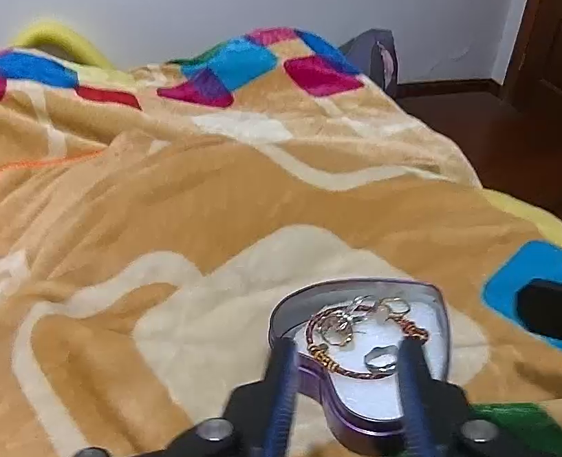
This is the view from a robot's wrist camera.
Which sits further from the lens, the purple heart-shaped tin @ (372,422) or the thick orange patchwork blanket @ (106,241)? -> the thick orange patchwork blanket
What's the depth of the surface at (494,345) in this frame in centimetres? Round it. -> 23 centimeters
Checking: how far is the surface at (501,402) from my camera right now in centimetres? Round it. -> 19 centimeters
